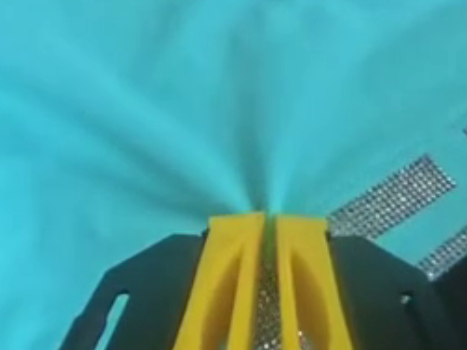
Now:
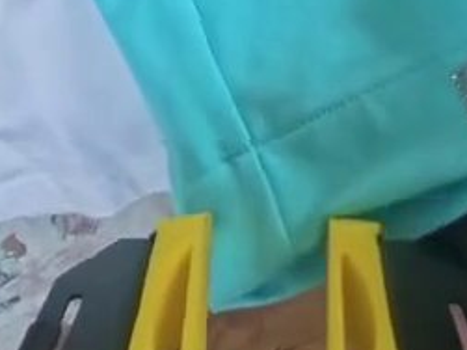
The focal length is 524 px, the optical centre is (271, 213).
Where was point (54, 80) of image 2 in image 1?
out of view
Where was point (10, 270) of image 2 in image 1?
out of view
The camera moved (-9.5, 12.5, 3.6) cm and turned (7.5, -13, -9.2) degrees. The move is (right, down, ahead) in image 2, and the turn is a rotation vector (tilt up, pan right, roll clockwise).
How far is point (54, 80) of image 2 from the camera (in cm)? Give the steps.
Match in image 1: out of view, so can't triangulate
Estimated depth ≈ 22.9 cm
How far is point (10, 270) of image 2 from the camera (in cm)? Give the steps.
Match in image 1: out of view, so can't triangulate
Estimated depth ≈ 37.5 cm
